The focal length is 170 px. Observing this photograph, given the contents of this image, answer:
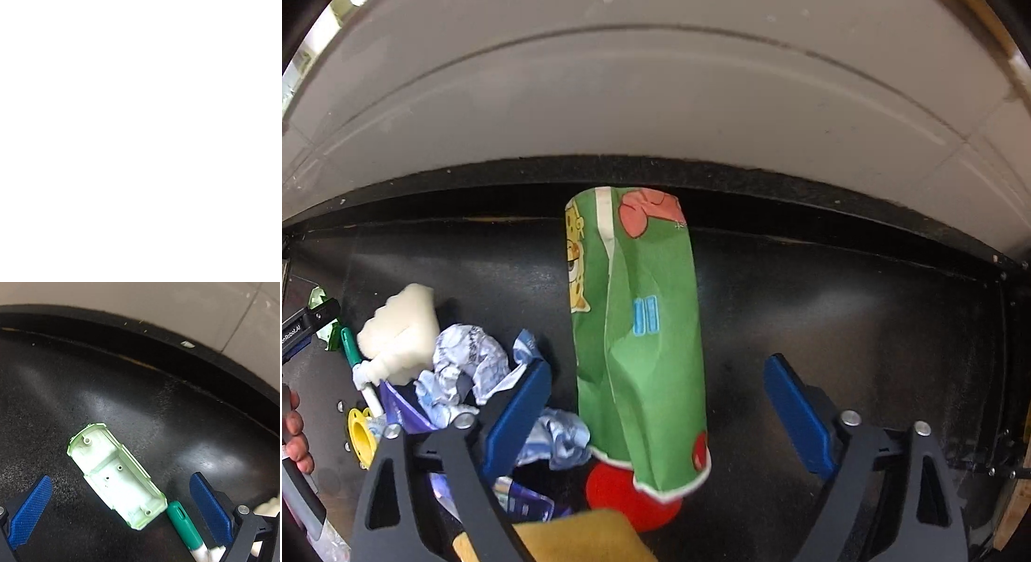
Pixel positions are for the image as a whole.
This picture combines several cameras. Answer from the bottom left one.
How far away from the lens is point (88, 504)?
12.0 cm

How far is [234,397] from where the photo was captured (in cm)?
15.2

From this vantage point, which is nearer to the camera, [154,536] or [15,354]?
[154,536]

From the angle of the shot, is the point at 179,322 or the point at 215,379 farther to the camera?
the point at 215,379

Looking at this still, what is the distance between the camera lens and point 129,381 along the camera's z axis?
0.526ft

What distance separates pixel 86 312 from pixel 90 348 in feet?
0.14

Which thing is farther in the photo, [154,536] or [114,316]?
[114,316]

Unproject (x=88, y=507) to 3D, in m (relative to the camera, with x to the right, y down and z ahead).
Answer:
(-0.039, 0.068, 0.120)

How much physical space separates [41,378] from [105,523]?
0.15 metres

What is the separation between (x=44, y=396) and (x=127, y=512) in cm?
12.7

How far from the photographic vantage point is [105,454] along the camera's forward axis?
0.386 feet

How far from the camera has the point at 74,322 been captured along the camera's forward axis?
0.480 ft

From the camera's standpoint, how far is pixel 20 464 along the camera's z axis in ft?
0.40

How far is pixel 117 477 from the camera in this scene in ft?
0.39

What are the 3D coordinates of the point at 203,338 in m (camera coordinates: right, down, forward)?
(0.057, -0.072, 0.129)

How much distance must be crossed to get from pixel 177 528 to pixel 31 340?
0.26 metres

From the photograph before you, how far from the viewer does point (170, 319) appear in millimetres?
126
